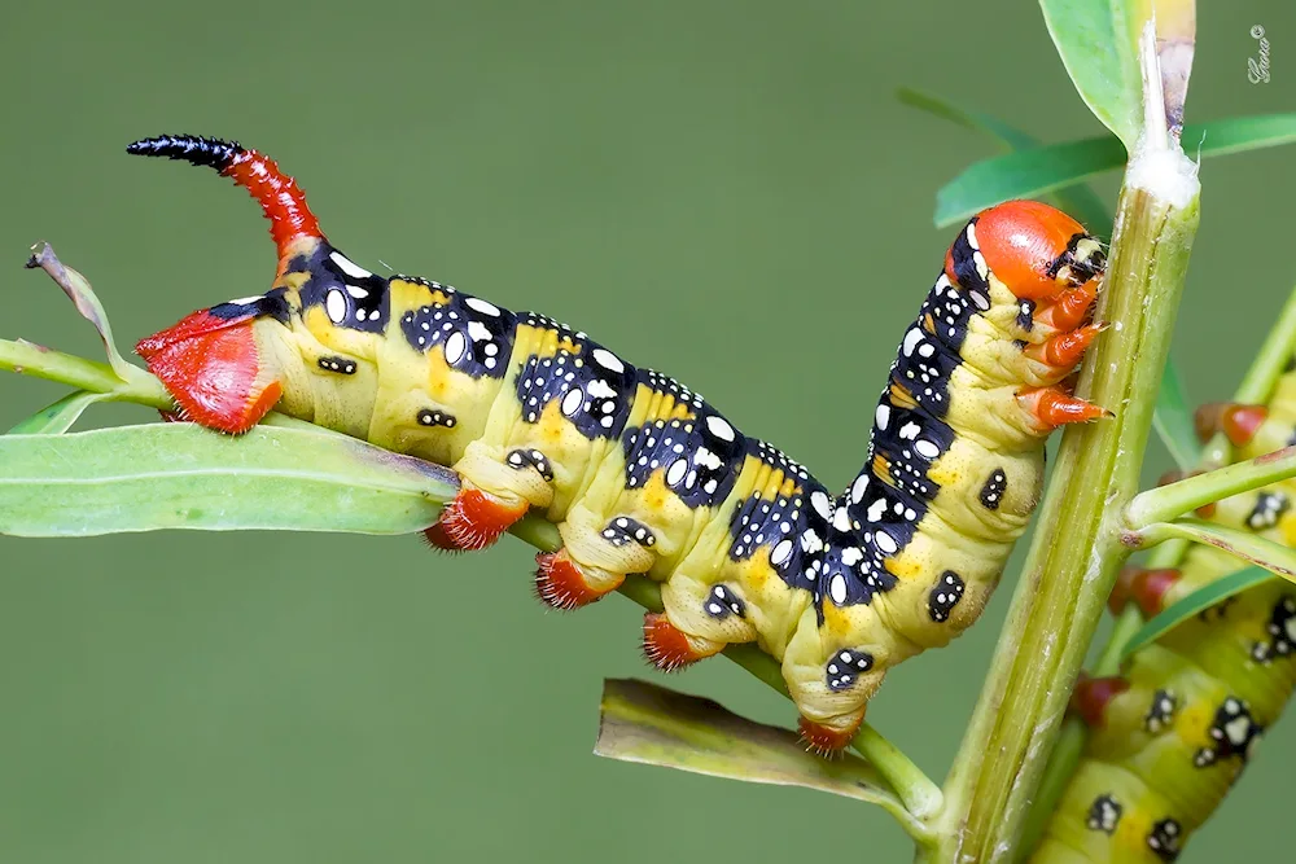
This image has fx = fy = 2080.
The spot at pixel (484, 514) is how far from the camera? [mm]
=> 126mm
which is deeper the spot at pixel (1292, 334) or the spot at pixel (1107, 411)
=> The spot at pixel (1292, 334)
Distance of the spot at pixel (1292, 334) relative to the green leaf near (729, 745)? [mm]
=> 46mm
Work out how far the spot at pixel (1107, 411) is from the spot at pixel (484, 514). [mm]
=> 38mm
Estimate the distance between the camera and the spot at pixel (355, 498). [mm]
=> 118mm
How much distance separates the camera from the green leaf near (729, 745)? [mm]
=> 120mm
